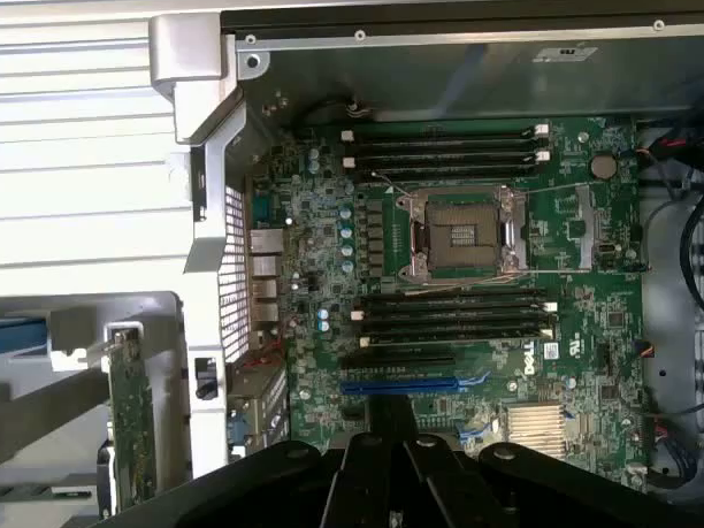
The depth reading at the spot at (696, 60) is 25.6 cm.
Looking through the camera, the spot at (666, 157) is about 35.5 cm away.
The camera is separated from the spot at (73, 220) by 38.1 cm.
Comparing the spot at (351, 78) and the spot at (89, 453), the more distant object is the spot at (89, 453).
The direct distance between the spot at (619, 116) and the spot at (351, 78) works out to 22.5 cm.
